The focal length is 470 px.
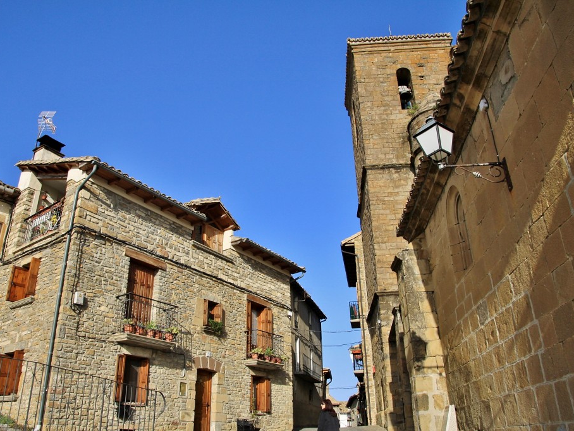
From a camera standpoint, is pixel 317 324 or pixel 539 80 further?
pixel 317 324

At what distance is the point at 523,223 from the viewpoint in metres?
4.48

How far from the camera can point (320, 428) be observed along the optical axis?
806 centimetres

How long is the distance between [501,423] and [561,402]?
154cm

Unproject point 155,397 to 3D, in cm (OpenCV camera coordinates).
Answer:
(-326, 453, 1162)

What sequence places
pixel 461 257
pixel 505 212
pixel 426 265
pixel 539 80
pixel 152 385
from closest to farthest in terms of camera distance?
pixel 539 80
pixel 505 212
pixel 461 257
pixel 426 265
pixel 152 385

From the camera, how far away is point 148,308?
42.3 feet

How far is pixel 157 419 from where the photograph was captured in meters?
12.0

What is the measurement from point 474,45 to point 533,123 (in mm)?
1271

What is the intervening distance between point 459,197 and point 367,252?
12571 millimetres

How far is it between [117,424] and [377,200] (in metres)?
11.0

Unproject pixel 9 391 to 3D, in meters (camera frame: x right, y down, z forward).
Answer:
(-6.48, 4.11, 10.84)

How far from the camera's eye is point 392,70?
1960 centimetres

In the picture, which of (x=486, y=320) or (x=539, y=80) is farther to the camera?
(x=486, y=320)

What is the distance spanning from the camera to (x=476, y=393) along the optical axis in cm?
608

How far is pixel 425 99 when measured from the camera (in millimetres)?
15685

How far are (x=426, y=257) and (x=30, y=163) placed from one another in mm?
11351

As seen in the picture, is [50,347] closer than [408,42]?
Yes

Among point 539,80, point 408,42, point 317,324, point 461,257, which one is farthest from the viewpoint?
point 317,324

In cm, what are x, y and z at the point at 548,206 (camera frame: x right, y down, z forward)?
(217, -8, 397)

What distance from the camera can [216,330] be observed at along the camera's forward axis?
1470 cm

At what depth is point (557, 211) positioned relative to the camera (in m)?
3.82

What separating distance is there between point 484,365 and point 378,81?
1549 centimetres
